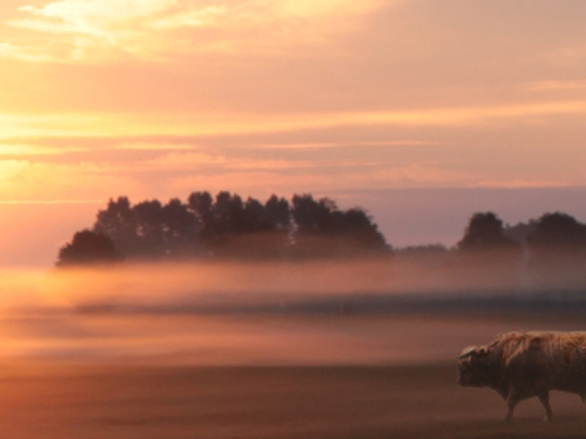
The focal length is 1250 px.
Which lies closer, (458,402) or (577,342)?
(577,342)

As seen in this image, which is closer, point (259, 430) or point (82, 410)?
point (259, 430)

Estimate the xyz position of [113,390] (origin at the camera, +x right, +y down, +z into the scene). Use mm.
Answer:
(-8279, 7892, 57461)

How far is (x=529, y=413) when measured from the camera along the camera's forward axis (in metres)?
40.8

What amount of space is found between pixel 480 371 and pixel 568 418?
309 centimetres

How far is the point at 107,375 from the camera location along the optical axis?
226ft

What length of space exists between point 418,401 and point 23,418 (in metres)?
14.6

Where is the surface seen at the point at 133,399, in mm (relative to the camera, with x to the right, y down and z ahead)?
(-6650, 7520, 51976)

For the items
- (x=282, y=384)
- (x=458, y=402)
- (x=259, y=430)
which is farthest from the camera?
(x=282, y=384)

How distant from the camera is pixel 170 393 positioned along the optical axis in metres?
55.6

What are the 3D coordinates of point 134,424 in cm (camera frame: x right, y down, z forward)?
(-516, 670, 4076)

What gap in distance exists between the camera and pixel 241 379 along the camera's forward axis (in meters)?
64.5

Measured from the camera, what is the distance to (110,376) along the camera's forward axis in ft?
222

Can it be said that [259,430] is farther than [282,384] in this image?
No

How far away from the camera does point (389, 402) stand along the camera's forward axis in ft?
154

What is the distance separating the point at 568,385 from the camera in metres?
38.4

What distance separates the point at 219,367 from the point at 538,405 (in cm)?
3286

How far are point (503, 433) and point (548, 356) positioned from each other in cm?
522

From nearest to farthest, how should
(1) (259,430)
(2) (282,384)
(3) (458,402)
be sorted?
(1) (259,430) < (3) (458,402) < (2) (282,384)

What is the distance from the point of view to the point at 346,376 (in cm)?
6355

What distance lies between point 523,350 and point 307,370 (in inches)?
1253

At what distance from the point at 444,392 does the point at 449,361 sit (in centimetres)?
2415

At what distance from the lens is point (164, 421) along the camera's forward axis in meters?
41.8
